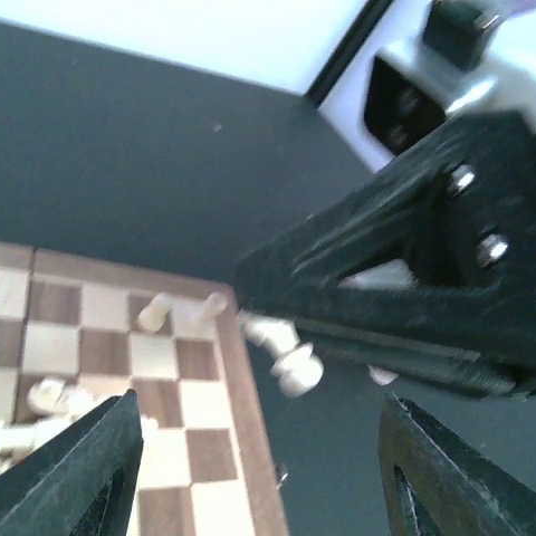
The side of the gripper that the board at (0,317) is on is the left.
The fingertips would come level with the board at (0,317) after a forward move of 12.7cm.
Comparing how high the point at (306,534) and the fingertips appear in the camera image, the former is lower.
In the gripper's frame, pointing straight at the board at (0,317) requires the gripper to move down.
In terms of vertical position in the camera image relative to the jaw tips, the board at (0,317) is further up.
